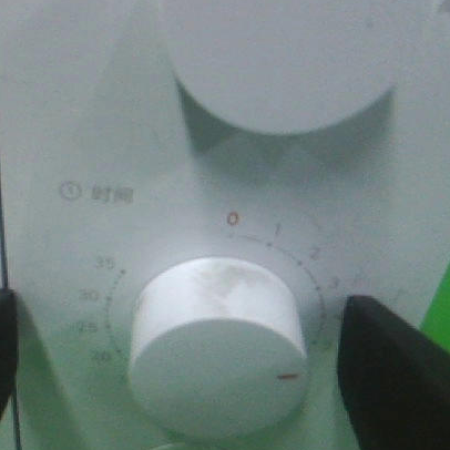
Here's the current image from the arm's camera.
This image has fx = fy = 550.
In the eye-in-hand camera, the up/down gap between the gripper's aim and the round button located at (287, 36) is six centimetres up.
